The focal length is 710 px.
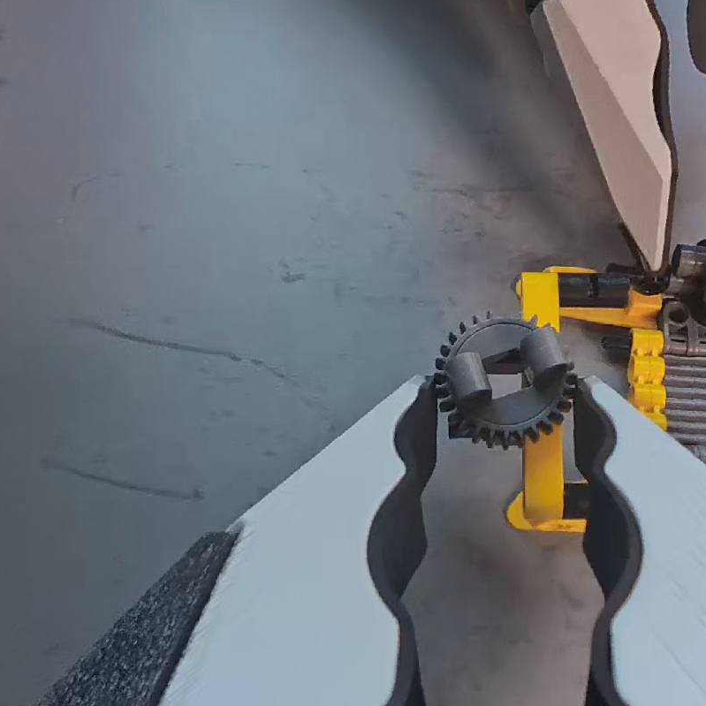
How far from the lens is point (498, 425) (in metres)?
0.136

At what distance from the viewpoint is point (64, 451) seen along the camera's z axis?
0.185 metres

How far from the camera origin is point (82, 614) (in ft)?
0.545

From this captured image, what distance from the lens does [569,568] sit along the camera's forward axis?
0.158 meters

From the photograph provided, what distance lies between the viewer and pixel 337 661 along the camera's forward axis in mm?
74

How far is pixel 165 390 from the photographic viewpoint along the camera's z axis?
19.0cm

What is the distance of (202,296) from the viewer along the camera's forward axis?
20.3 centimetres

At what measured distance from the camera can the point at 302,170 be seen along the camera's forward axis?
22.0 cm

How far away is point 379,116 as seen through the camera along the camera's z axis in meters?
0.227
